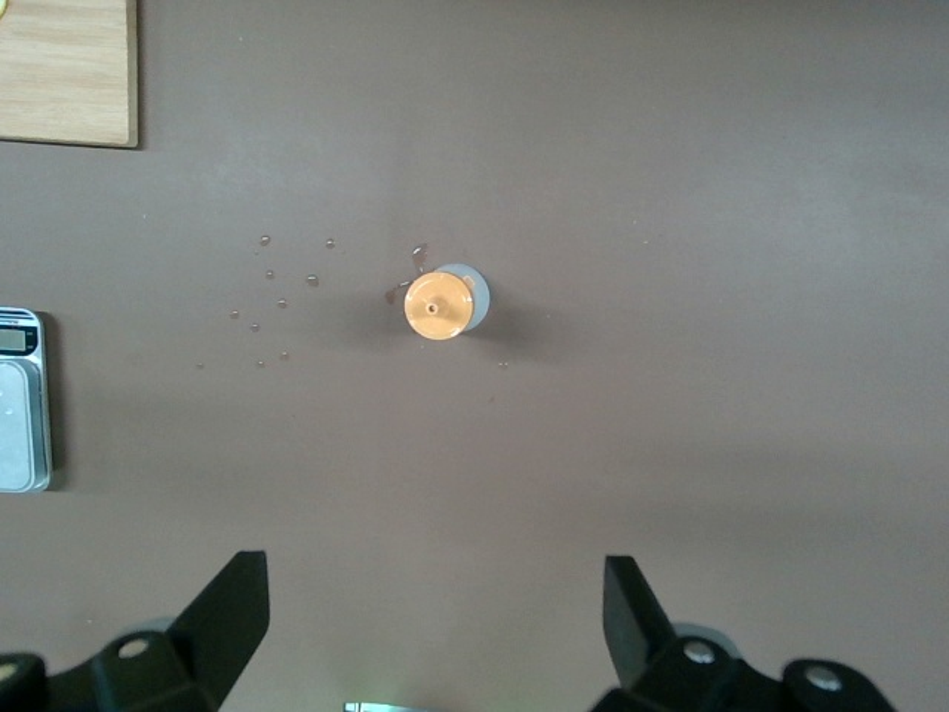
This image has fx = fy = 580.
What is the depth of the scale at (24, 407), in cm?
62.5
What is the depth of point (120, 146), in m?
0.590
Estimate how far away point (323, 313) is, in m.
0.610
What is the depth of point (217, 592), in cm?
12.6
